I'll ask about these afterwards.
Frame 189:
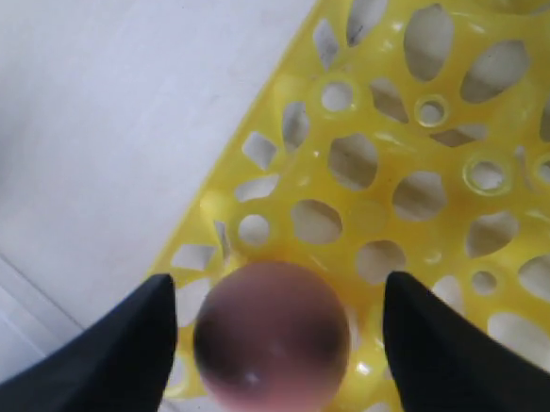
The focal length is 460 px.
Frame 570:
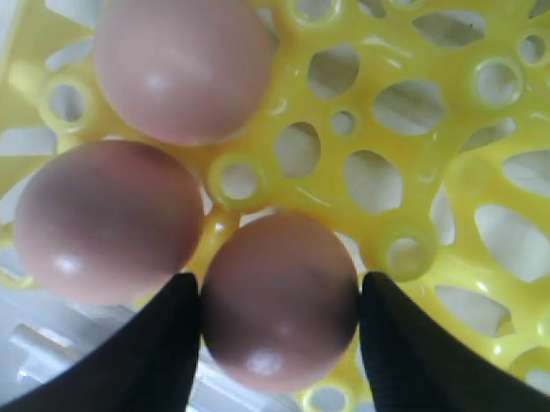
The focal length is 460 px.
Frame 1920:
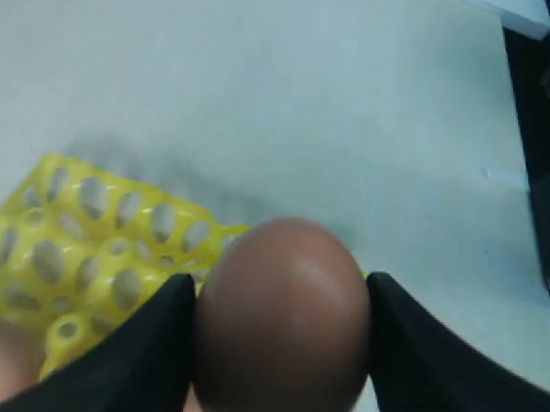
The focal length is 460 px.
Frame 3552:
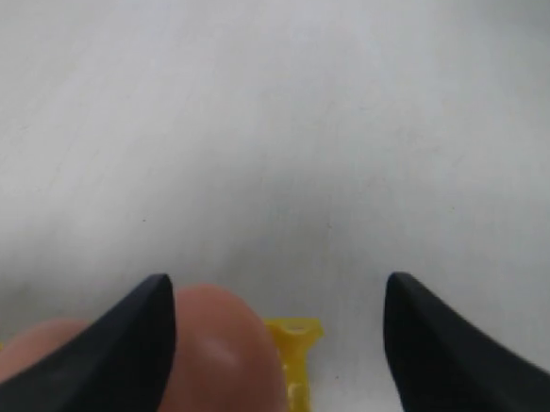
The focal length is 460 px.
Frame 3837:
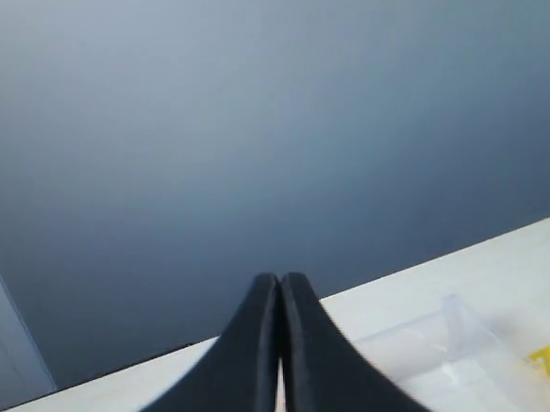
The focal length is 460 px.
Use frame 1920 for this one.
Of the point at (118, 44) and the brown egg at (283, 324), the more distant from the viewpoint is the point at (118, 44).
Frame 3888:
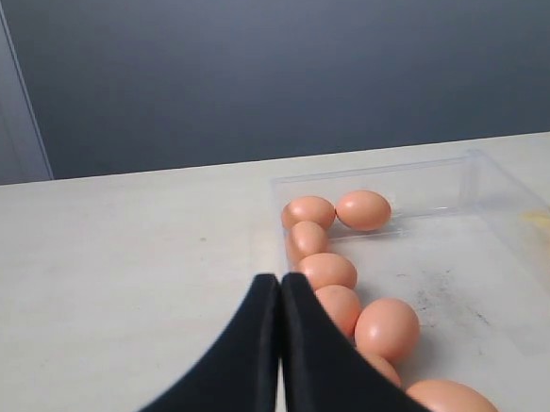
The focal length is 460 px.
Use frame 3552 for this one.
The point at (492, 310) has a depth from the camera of 0.224 m.
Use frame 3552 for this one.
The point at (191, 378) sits 0.141 m from the camera.
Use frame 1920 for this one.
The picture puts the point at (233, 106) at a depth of 0.417 m.
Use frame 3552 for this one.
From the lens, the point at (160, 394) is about 0.109 m away.
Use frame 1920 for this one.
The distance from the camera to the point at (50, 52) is 0.392 m.
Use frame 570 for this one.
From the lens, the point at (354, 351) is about 0.137 m away.
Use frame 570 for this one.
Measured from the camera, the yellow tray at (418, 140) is 0.122 m away.
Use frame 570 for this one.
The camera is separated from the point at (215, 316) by 0.109 m.
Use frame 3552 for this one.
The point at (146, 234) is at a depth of 0.233 m.
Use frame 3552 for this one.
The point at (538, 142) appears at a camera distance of 0.295 m.
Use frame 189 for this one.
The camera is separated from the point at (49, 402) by 0.066 m.
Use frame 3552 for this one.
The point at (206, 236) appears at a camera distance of 0.235 m.
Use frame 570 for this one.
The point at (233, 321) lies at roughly 0.106 m from the camera.
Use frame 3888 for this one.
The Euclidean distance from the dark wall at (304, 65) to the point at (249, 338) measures 0.860 m.
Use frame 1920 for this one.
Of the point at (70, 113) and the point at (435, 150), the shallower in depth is the point at (70, 113).
